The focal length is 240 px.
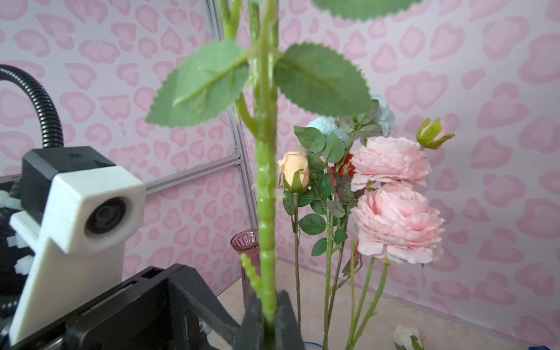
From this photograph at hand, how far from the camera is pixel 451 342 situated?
0.534 meters

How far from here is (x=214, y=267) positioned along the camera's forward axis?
34.79 inches

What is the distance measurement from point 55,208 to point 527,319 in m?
0.777

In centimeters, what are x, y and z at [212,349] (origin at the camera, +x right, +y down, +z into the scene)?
(-4.6, 11.0, 16.0)

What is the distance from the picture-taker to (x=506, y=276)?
0.524 metres

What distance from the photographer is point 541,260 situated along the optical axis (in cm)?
48.5

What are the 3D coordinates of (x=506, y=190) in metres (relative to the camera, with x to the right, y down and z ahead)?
(0.438, 0.027, 0.491)

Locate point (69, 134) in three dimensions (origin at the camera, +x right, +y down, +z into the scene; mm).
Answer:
(-529, -96, 565)

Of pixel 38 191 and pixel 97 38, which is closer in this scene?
pixel 38 191

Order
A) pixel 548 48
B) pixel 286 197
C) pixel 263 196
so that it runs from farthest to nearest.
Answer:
pixel 548 48, pixel 286 197, pixel 263 196

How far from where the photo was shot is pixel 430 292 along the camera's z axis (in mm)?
629

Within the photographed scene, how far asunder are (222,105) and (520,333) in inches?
30.28

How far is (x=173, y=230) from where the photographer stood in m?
0.765

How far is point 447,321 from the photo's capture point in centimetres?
58.3

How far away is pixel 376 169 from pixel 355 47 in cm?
46.9

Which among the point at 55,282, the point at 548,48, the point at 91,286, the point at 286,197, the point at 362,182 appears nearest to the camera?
the point at 55,282

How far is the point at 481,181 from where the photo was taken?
511 millimetres

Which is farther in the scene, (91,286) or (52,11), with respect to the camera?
(52,11)

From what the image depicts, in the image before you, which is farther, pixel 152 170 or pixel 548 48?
pixel 152 170

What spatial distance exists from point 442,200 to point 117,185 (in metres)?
0.639

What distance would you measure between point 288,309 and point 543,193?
603 millimetres

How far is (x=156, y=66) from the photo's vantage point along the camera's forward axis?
71.2 centimetres

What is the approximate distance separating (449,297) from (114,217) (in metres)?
0.742
